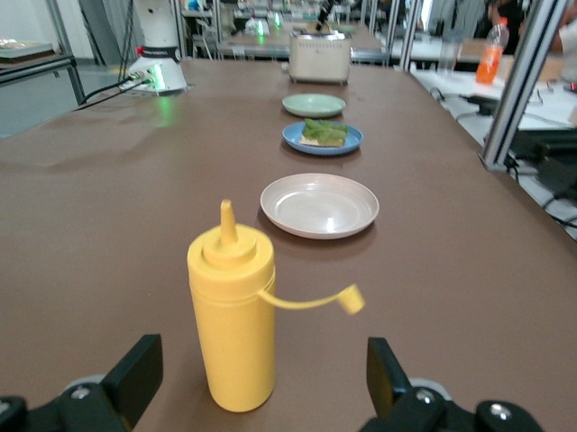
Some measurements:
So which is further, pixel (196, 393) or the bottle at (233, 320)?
Pixel (196, 393), I'd say.
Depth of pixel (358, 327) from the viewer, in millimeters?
Maybe 392 millimeters.
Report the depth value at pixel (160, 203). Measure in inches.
Maybe 24 inches.
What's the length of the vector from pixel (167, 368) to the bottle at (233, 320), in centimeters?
They're about 16 centimeters apart.
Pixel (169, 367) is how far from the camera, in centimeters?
34 centimeters, roughly.
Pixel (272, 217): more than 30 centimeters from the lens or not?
yes
